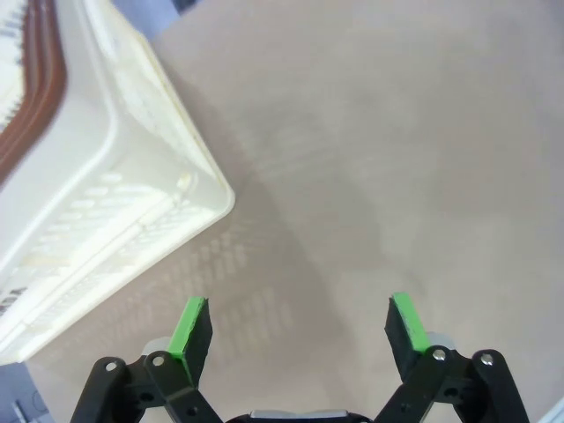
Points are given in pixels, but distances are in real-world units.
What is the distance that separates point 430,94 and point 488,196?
106 millimetres

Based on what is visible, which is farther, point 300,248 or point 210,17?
point 210,17

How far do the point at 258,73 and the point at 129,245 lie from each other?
0.642 feet

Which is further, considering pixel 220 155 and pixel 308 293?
pixel 220 155

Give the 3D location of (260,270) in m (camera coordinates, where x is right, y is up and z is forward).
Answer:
(-0.017, -0.044, 0.265)

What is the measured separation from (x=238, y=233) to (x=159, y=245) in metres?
0.068

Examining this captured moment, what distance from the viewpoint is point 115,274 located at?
24.7 centimetres

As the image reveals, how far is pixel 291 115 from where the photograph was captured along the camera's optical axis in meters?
0.275

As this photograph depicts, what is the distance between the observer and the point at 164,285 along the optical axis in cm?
27.8

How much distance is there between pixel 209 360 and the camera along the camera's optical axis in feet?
0.862

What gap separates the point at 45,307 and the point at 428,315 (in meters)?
0.318

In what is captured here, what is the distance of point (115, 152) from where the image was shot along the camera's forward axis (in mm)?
113

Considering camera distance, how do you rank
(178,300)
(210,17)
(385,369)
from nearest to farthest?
(385,369)
(178,300)
(210,17)

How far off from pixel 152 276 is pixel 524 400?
0.386 m

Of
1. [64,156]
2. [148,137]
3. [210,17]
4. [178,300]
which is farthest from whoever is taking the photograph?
[210,17]

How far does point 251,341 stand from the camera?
25.9 centimetres

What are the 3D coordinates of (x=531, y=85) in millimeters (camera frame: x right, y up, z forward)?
(260, 136, 237)

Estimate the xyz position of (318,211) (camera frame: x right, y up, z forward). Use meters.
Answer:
(0.031, 0.004, 0.262)

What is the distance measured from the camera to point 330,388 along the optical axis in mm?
243

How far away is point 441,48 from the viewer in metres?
0.258

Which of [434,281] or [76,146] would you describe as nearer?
[76,146]

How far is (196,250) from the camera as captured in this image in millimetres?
275
